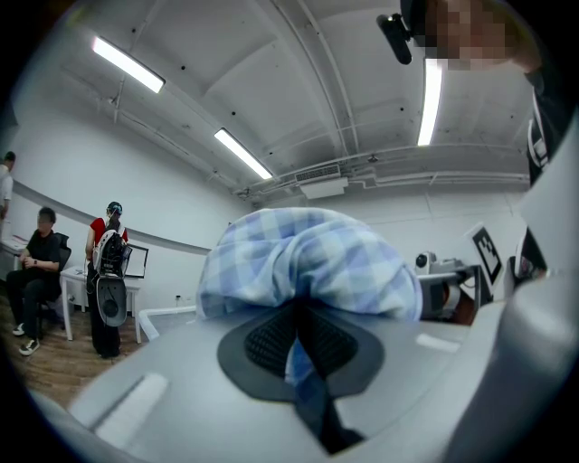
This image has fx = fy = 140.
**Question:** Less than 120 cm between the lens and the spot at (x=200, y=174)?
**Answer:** no

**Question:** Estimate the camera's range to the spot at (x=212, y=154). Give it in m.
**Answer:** 2.36 m

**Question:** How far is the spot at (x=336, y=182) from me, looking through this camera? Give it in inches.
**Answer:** 96 in

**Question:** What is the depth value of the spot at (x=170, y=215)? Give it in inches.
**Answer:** 80 in

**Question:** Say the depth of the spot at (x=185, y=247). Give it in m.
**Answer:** 2.29 m

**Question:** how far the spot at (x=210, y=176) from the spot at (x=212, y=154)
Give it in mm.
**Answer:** 477 mm

